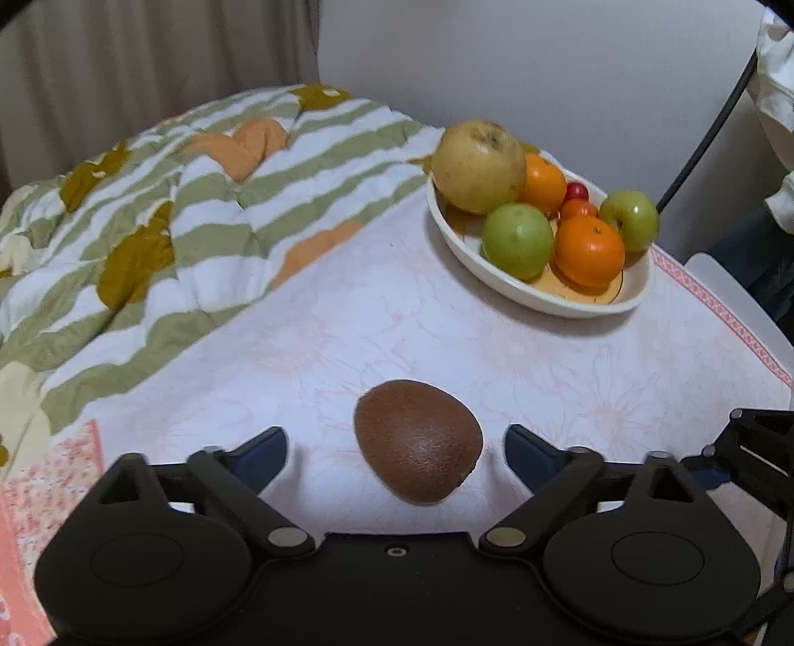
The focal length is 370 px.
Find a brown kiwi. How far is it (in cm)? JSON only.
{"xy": [417, 436], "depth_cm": 15.2}
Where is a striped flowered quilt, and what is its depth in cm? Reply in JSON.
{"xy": [125, 256], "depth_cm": 44.8}
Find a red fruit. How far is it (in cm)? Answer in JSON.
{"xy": [577, 191], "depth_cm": 29.1}
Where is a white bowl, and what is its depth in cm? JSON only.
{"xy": [638, 277], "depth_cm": 25.1}
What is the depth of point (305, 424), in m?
0.19
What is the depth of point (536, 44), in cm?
57.4
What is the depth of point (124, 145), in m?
0.67
